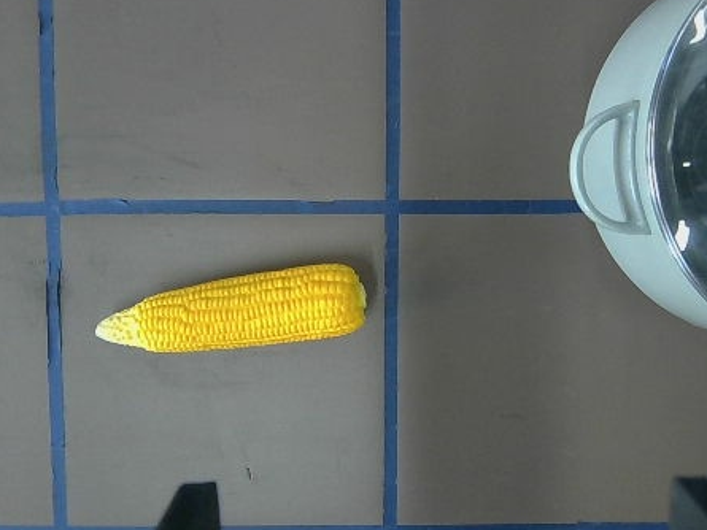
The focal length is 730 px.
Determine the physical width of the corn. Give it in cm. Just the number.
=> 4.4
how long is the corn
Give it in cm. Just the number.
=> 18.6
